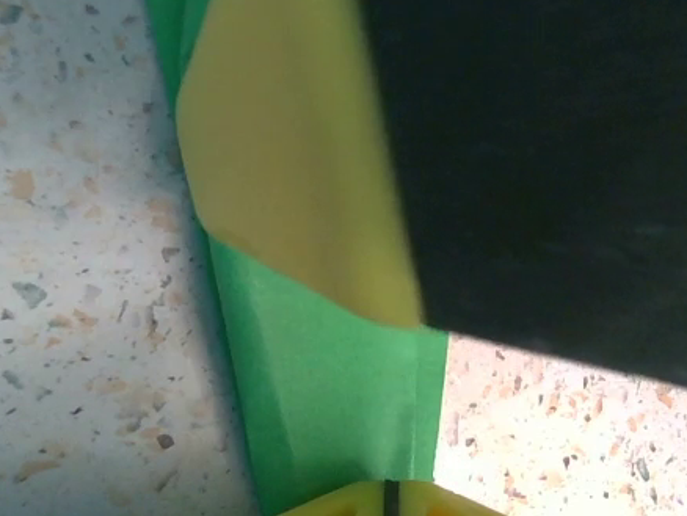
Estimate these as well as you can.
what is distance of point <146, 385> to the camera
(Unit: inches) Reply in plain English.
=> The distance between the lens and point <146, 385> is 3.2 in.
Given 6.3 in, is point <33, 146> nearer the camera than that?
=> yes
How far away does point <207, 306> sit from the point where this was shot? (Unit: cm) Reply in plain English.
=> The camera is separated from point <207, 306> by 8.7 cm.
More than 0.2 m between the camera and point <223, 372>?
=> no
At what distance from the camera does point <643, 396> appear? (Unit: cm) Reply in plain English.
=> The depth of point <643, 396> is 12.2 cm.
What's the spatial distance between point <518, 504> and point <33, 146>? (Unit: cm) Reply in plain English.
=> Point <33, 146> lies at a distance from point <518, 504> of about 9.5 cm.
